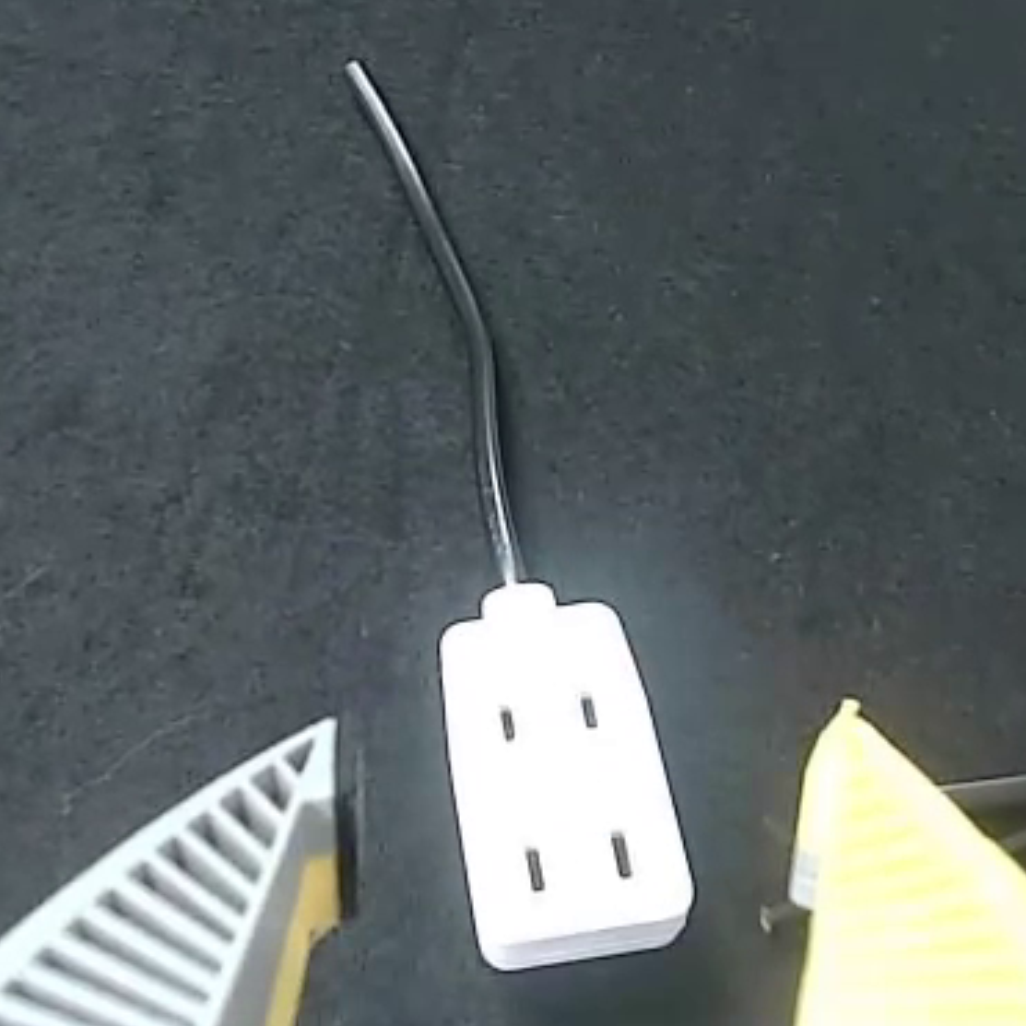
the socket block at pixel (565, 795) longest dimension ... 2.2 inches
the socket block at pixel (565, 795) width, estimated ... 1.1 inches
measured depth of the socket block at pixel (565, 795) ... 6.7 inches
